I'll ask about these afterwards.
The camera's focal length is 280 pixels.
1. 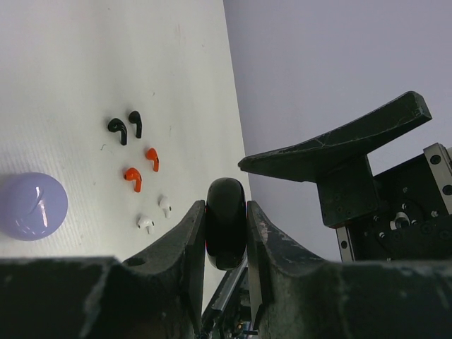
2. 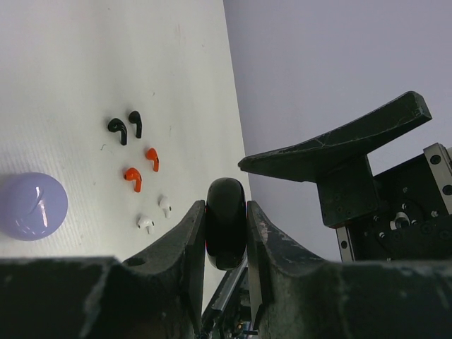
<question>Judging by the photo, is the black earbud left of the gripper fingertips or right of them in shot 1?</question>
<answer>left</answer>
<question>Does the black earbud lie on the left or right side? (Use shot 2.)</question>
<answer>left</answer>
